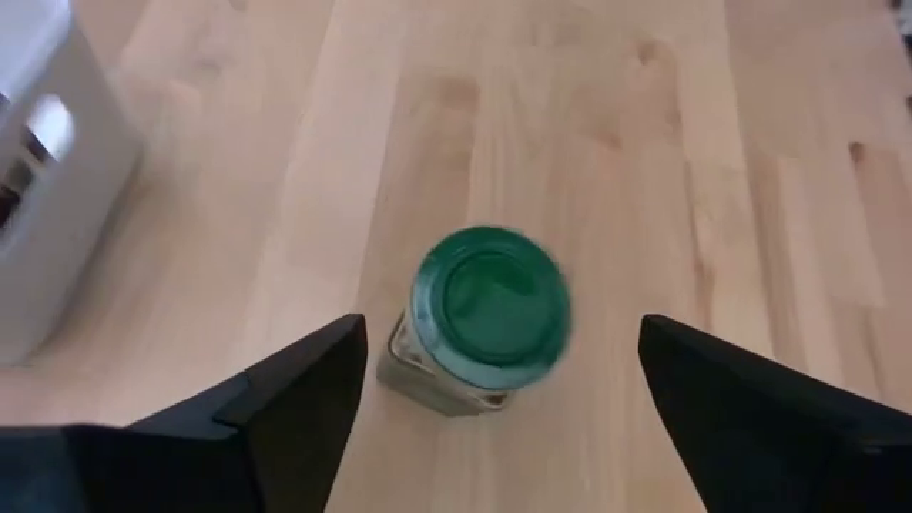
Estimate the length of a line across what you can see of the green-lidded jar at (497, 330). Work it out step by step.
Physical size ≈ 4.1 cm
Opposite edges: (412, 294), (559, 356)
Size in the image = sqrt((559 - 412)^2 + (356 - 294)^2) = 160 px
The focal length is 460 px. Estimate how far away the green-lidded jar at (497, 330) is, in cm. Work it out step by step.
Distance = focal length * physical size / size in the image = 460 * 4.1 / 160 = 11.8 cm
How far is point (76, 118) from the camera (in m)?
0.167
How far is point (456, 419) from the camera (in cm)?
21.1
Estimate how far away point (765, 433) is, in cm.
6.8
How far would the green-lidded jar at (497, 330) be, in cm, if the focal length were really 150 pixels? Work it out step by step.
Distance = focal length * physical size / size in the image = 150 * 4.1 / 160 = 3.8 cm
